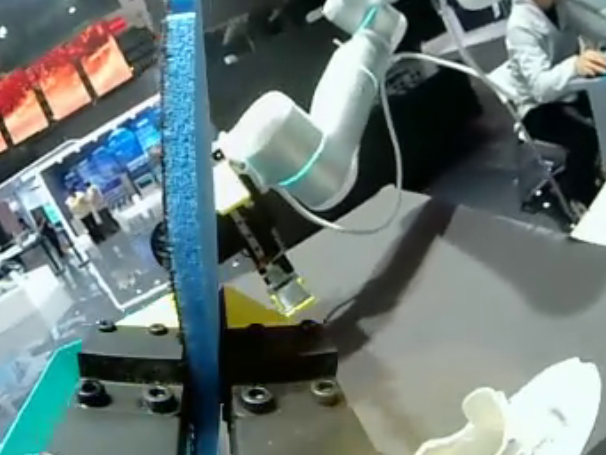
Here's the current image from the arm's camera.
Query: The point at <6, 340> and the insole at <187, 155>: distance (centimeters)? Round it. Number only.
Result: 549
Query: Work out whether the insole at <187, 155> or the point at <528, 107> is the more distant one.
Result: point at <528, 107>
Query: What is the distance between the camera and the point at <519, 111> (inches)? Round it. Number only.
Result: 58
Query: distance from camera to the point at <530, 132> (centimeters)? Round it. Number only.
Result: 147
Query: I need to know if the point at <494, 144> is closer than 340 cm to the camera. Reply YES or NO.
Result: YES
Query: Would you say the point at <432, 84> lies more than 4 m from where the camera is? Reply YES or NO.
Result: NO
